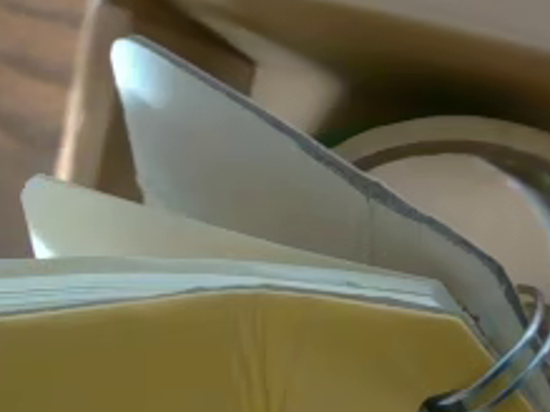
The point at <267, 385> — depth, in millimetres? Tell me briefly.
The point at <267, 385> lies at roughly 70 millimetres from the camera.
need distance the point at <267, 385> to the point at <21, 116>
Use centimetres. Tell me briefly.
Going straight from the point at <267, 385> to the point at <21, 116> covers 19.7 centimetres.
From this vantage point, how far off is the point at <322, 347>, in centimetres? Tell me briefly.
Relative to the camera, the point at <322, 347> sits at a depth of 7.1 centimetres.
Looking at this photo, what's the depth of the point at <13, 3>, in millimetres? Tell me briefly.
The range from the camera to the point at <13, 3> is 246 millimetres.
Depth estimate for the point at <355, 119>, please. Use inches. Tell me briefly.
The point at <355, 119> sits 8.9 inches from the camera.
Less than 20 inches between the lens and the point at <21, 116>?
Yes
